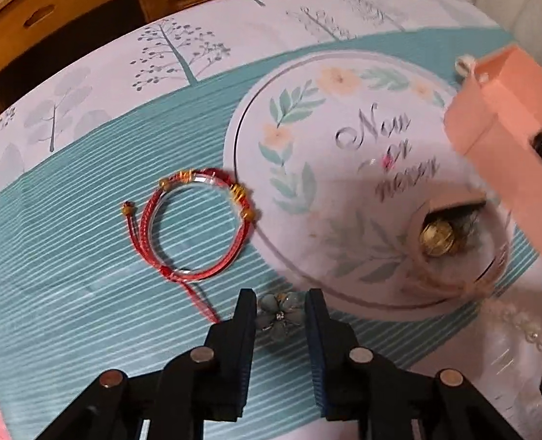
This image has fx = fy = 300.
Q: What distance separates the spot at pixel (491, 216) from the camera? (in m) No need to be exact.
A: Looks like 0.16 m.
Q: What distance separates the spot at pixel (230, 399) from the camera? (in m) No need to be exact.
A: Looks like 0.07 m.
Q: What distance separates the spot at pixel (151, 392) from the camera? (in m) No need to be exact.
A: Looks like 0.07 m.
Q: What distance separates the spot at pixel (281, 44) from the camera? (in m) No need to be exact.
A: Looks like 0.22 m.
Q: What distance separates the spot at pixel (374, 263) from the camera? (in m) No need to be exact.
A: Looks like 0.15 m.
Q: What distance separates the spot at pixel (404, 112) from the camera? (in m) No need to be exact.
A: Looks like 0.19 m.
